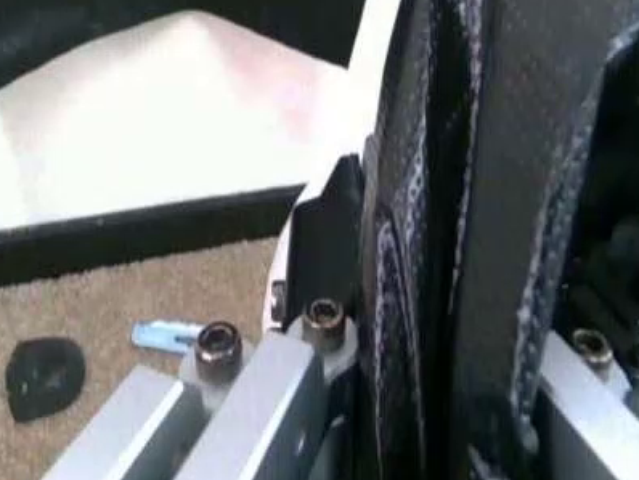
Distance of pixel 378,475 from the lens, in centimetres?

8.7 centimetres

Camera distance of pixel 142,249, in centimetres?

53.5 centimetres

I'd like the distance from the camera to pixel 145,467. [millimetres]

73 millimetres

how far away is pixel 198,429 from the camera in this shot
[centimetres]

8.5 centimetres

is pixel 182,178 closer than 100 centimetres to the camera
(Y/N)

Y

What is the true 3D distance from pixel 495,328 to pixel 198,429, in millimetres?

47 millimetres

